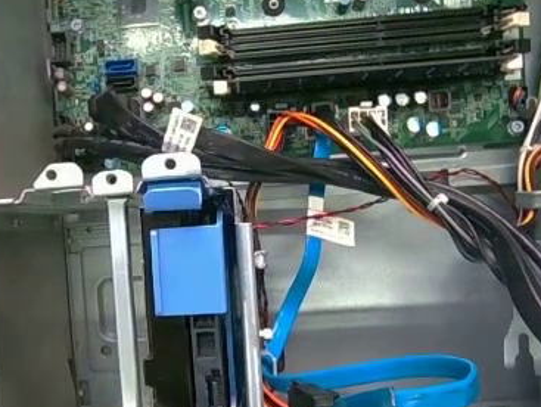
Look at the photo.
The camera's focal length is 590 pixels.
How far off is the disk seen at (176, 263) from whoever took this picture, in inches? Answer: Depth: 6.7 inches.
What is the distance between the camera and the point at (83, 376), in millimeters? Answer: The depth is 319 millimeters.
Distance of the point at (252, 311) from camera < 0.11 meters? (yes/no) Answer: no
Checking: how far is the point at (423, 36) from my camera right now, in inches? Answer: I'd estimate 12.3 inches.
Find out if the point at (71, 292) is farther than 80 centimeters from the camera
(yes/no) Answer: no
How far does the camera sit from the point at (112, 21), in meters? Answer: 0.312 meters.
